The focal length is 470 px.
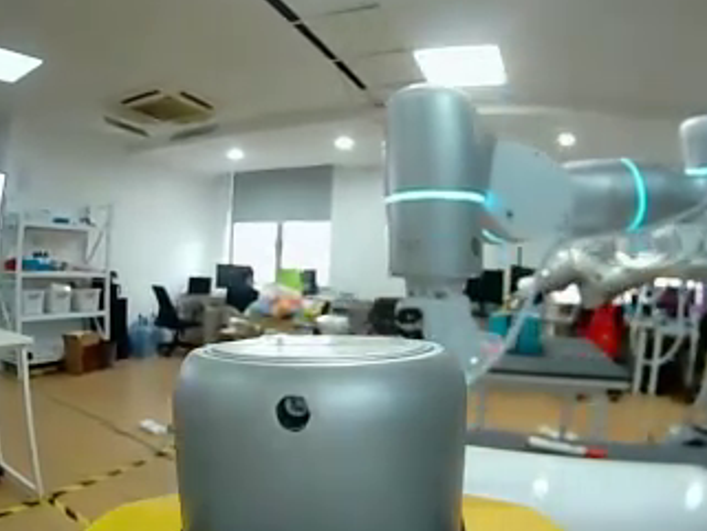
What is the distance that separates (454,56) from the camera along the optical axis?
9.882ft

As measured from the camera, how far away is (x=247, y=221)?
6091 mm

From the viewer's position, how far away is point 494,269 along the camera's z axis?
4886 millimetres

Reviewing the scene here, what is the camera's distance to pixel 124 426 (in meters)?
2.667

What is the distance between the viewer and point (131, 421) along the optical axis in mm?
2771

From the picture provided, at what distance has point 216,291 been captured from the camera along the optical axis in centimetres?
605.6

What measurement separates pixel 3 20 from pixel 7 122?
2.125 meters

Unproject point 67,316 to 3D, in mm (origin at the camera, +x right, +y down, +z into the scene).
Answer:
(-2812, 461, 3959)

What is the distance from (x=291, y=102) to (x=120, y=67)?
160.1cm

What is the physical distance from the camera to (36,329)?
154.65 inches

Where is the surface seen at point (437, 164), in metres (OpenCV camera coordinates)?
(0.076, -0.092, 0.413)

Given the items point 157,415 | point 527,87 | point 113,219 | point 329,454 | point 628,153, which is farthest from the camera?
point 113,219

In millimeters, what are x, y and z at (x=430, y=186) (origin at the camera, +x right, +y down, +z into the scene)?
(70, -72, 414)

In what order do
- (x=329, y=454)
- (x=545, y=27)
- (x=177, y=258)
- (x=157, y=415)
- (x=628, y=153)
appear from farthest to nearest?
(x=177, y=258)
(x=628, y=153)
(x=157, y=415)
(x=545, y=27)
(x=329, y=454)

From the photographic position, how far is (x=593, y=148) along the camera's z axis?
14.404ft

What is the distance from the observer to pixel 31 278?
3.878 metres

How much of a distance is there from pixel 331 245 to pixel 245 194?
1410 mm

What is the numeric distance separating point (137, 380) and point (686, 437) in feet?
13.915

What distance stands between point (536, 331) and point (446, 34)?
2007 millimetres

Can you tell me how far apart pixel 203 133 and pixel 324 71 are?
1.906 m

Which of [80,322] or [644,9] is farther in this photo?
[80,322]

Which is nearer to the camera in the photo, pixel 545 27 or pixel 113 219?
pixel 545 27

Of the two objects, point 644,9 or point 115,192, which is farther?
point 115,192
